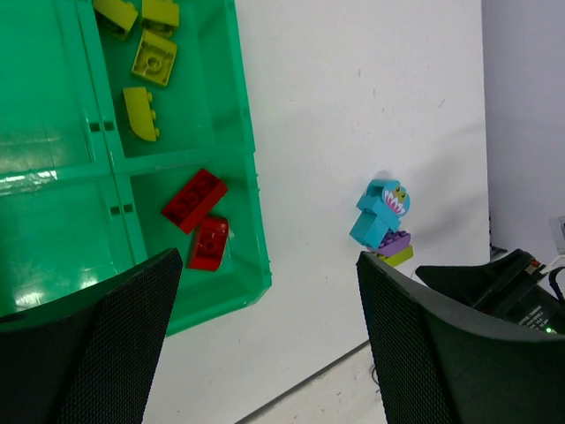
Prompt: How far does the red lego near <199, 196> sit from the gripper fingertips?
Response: approximately 21.9 cm

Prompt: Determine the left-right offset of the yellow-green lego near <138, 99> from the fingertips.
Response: left 12.2 cm

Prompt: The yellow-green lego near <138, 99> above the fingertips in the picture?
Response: yes

